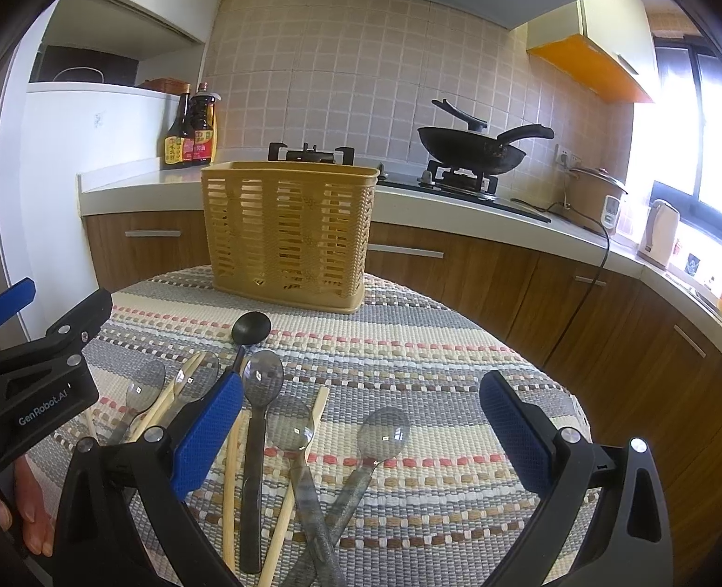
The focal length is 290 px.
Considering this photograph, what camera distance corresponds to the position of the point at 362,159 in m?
0.902

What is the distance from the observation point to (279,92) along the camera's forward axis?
0.776m

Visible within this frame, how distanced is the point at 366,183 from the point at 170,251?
42.3 cm

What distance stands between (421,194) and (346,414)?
0.389 meters

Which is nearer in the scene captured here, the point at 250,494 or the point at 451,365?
the point at 250,494

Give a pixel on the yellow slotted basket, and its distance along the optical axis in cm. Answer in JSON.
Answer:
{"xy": [287, 235], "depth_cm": 26.4}

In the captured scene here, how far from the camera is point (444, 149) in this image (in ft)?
2.059

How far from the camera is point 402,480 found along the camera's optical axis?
5.88 inches

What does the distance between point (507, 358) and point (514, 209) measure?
412 mm

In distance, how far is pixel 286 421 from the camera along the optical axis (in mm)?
179

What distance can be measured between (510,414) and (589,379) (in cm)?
98.2

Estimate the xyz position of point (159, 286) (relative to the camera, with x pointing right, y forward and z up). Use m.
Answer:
(-0.258, 0.302, 0.009)

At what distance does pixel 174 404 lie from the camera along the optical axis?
0.170 meters

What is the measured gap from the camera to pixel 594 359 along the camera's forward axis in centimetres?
67.5

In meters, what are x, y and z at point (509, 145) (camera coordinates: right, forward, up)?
(0.342, 0.537, 0.344)

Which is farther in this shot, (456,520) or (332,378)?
(332,378)

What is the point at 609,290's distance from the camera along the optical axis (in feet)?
1.807

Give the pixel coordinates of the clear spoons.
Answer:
[381, 435]

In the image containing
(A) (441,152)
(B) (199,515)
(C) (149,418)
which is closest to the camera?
(B) (199,515)

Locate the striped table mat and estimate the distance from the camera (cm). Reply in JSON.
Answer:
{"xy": [435, 346], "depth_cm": 26.9}
